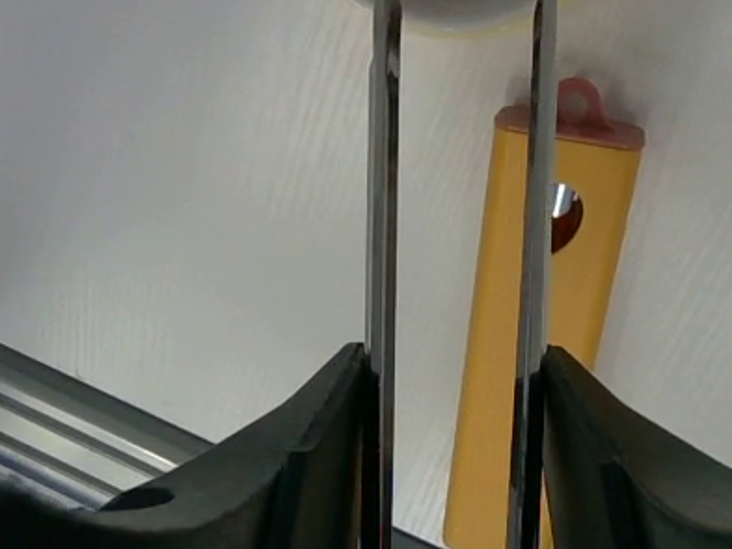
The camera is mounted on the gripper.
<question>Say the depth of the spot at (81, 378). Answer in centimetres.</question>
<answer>About 40.0 cm</answer>
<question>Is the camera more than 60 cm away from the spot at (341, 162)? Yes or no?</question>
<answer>No</answer>
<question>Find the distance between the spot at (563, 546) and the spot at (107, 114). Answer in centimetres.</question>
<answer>About 27.5 cm</answer>
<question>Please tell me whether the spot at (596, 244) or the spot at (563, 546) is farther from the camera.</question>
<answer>The spot at (596, 244)</answer>
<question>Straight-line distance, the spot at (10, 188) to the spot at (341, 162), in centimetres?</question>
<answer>About 16.7 cm</answer>
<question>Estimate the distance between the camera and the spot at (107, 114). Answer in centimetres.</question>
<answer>About 32.2 cm</answer>
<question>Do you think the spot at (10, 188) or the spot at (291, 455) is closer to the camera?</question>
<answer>The spot at (291, 455)</answer>
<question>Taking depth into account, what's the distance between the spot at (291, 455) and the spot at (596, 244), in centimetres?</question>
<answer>About 18.2 cm</answer>
